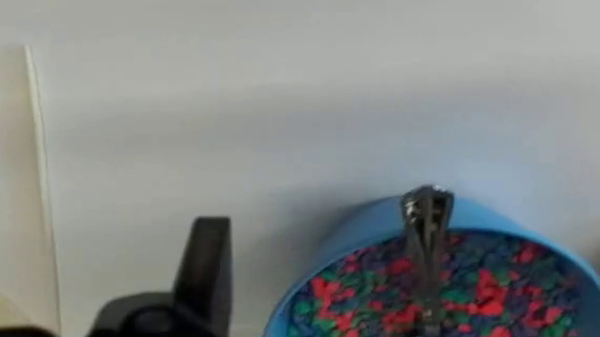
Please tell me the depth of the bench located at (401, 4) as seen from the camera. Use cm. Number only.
34.7
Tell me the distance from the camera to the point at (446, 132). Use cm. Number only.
38.5
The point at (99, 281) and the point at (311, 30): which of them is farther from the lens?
point at (99, 281)
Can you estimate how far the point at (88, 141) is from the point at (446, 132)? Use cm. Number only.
17.8
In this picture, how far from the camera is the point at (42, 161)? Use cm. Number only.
39.0
